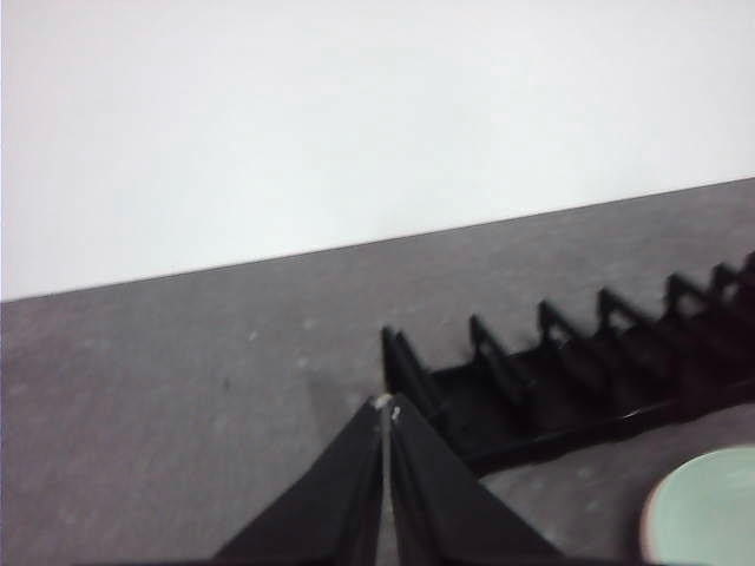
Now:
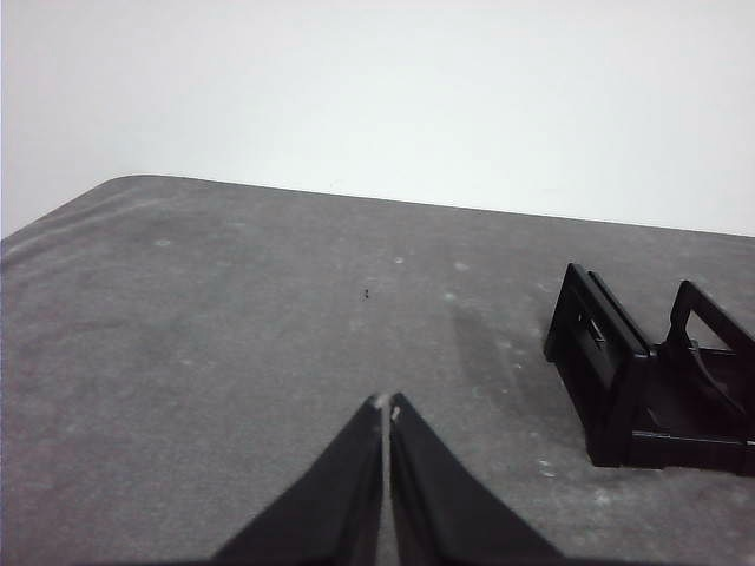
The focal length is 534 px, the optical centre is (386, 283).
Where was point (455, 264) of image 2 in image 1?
[304, 323]
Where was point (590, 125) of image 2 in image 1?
[392, 157]
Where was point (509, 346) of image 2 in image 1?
[357, 399]
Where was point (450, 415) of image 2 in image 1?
hidden
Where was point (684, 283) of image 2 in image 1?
[472, 315]
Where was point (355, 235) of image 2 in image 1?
[207, 318]
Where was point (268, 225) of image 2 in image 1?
[119, 333]
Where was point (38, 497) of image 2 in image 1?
out of view
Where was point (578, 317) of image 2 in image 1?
[398, 371]
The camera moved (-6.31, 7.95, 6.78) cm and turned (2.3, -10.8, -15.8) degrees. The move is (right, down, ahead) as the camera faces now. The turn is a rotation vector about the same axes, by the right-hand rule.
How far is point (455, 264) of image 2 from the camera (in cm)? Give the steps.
Match in image 1: (304, 323)
Lens distortion: small
Without the rotation = (304, 323) rotated by (-2.3, 10.8, 15.8) degrees = (393, 334)
Disparity in y = 334 - 264 = 70 px
Pixels from centre = 334 - 283 = 51 px
Depth = (focal length * move down - pixels from centre * move ahead) / disparity = (534 * 7.95 - 51 * 6.78) / 70 = (4245.3 - 345.78) / 70 = 3899.52 / 70 = 55.7 cm
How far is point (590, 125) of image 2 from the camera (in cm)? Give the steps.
Match in image 1: (392, 157)
Lens distortion: small
Without the rotation = (392, 157) rotated by (-2.3, 10.8, 15.8) degrees = (524, 197)
Disparity in y = 197 - 125 = 72 px
Pixels from centre = 197 - 283 = -86 px
Depth = (focal length * move down - pixels from centre * move ahead) / disparity = (534 * 7.95 - (-86) * 6.78) / 72 = (4245.3 - (-583.08)) / 72 = 4828.38 / 72 = 67.1 cm
